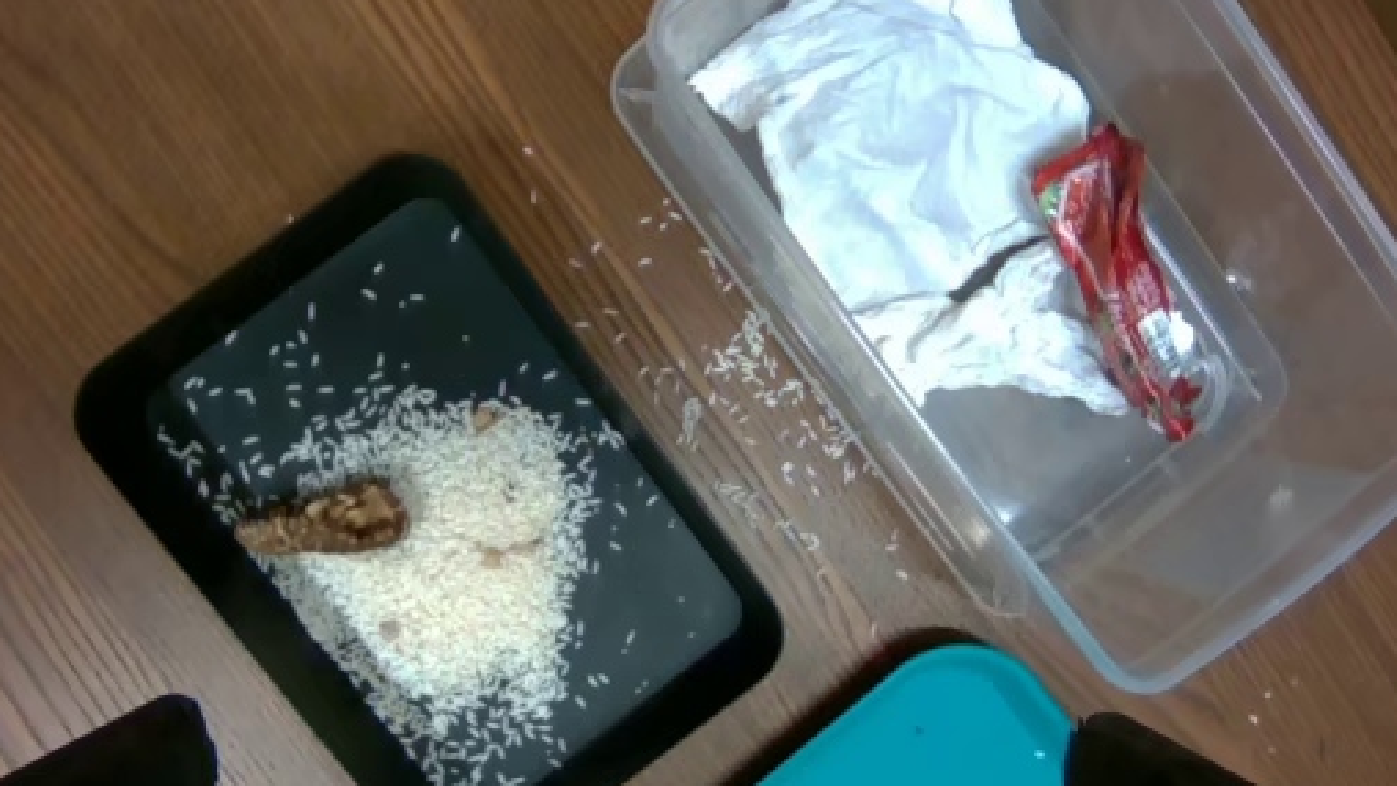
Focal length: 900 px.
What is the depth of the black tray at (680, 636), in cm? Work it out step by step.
Physical span ~ 28.8 cm
Edges: (239, 268), (623, 780)
Apparent span = sqrt((623 - 239)**2 + (780 - 268)**2) = 640 px
Distance from the camera = focal length * physical span / apparent span = 900 * 28.8 / 640 = 40.5 cm
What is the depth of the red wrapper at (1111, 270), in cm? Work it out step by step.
Physical span ~ 12.1 cm
Edges: (1082, 147), (1147, 417)
Apparent span = sqrt((1147 - 1082)**2 + (417 - 147)**2) = 278 px
Distance from the camera = focal length * physical span / apparent span = 900 * 12.1 / 278 = 39.2 cm
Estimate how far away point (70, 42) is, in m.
0.380
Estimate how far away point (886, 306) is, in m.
0.399
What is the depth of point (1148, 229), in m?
0.420
